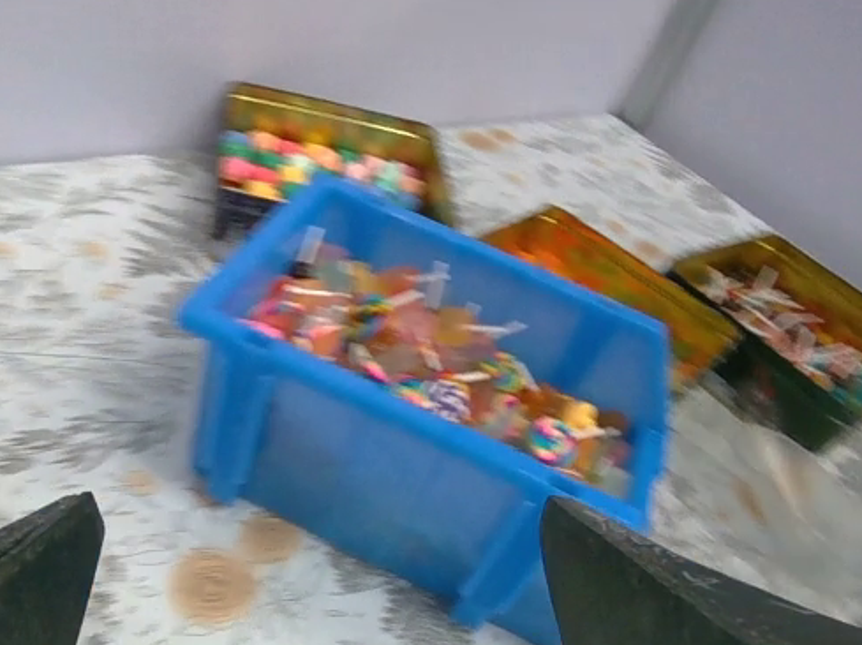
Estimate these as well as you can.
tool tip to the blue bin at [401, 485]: 188 mm
